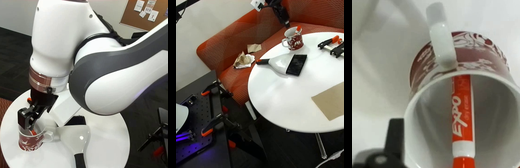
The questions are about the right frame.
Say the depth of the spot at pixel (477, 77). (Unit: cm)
Roughly 30.1 cm from the viewpoint.
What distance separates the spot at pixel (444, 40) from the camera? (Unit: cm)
It's about 19.7 cm away.
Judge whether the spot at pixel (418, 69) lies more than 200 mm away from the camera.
yes
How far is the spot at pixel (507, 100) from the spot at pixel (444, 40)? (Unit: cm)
Just about 10.5 cm.
